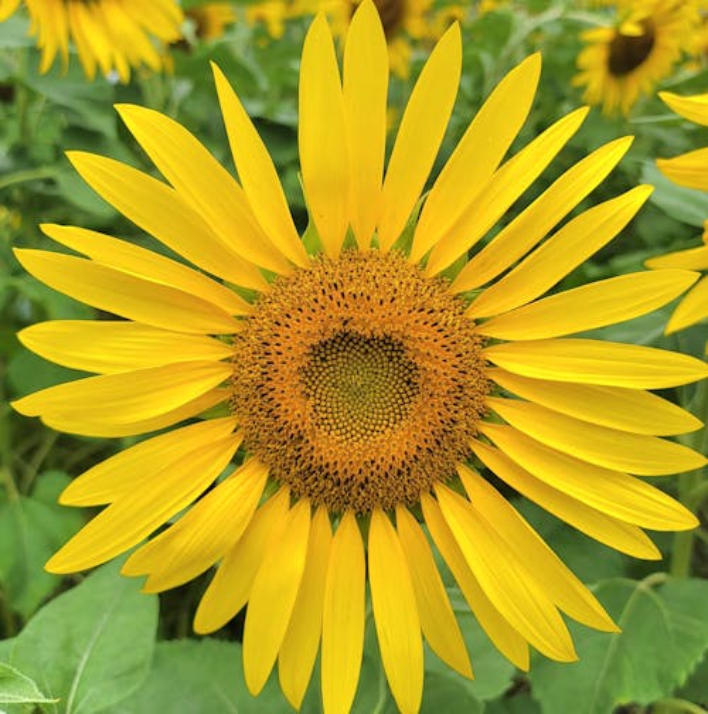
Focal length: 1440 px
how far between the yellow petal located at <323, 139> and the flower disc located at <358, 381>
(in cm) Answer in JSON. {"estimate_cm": 8.5}
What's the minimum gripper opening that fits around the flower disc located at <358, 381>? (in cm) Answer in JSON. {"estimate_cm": 8.1}
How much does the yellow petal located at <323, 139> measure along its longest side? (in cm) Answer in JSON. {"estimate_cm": 7.0}
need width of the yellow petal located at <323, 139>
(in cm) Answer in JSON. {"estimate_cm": 1.4}
